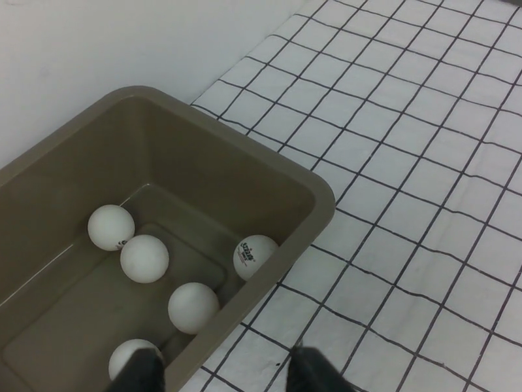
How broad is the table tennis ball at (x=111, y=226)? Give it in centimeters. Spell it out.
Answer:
Four centimetres.
